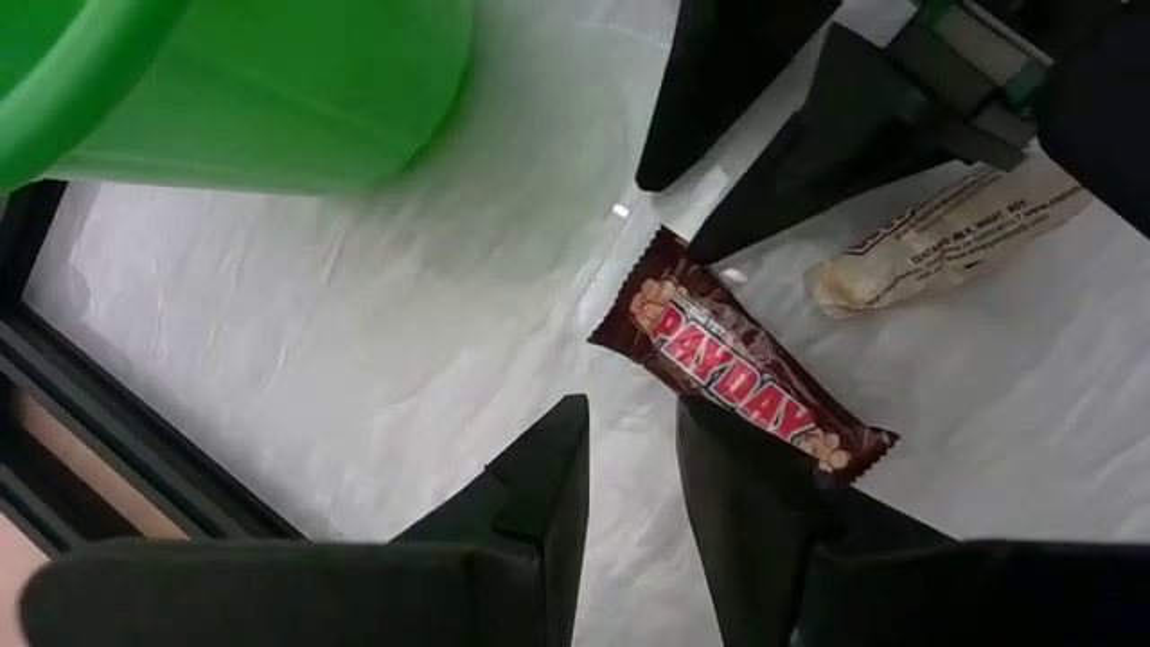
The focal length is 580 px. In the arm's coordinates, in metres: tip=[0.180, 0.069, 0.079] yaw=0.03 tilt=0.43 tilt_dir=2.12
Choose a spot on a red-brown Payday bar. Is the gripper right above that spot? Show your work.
Red-brown Payday bar: at (746, 369)
Spot straight below the gripper: (670, 391)
Gap right in the image ≈ 0.025 m
Gap up in the image ≈ 0.008 m
Image right, in the arm's axes = (cos(yaw), sin(yaw)) = (cos(0.03), sin(0.03)) = (1.000, 0.030)
Image up, in the arm's axes = (-sin(yaw), cos(yaw)) = (-0.030, 1.000)
Move = gap right * image right + gap up * image up = 0.025 * (1.000, 0.030) + 0.008 * (-0.030, 1.000) = (0.025, 0.009) m
Target = tip + move = (0.180, 0.069) + (0.025, 0.009) = (0.205, 0.078) m
Length of the move = sqrt(0.025^2 + 0.009^2) = 0.027 m
Lined up (within 0.02 m)? 0.027 >= 0.02, so no
